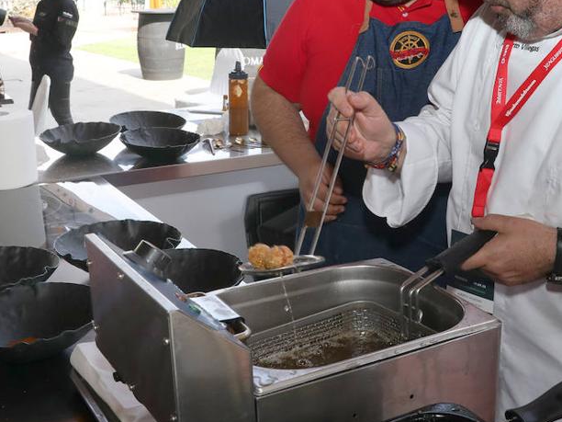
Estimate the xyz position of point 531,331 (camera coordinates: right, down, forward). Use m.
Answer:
(0.43, 0.21, 1.34)

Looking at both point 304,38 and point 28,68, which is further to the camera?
point 28,68

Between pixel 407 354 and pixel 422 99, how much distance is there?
111 centimetres

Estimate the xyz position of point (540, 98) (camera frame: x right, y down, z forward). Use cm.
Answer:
(43, -19, 129)

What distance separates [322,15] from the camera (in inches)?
81.9

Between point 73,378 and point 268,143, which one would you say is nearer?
point 73,378

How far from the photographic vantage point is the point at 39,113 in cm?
512

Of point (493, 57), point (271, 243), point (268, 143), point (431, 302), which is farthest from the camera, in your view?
point (271, 243)

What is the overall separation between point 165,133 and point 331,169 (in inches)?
45.0

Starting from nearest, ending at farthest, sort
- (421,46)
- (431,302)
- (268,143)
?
(431,302) → (421,46) → (268,143)

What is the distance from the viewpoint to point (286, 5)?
3.51 m

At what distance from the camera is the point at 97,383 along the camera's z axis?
1.25 m

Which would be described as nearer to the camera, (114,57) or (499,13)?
(499,13)

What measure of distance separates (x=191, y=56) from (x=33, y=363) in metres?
14.9

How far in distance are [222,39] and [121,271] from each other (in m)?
2.61

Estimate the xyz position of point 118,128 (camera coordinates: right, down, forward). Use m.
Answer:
(-0.59, -0.31, 3.04)

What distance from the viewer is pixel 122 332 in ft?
3.49

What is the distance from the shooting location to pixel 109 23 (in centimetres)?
1899

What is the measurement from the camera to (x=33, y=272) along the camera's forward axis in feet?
5.66

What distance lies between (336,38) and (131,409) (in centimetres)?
120

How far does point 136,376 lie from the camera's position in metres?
1.04

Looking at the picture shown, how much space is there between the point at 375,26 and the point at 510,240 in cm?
98

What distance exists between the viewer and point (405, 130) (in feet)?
5.00
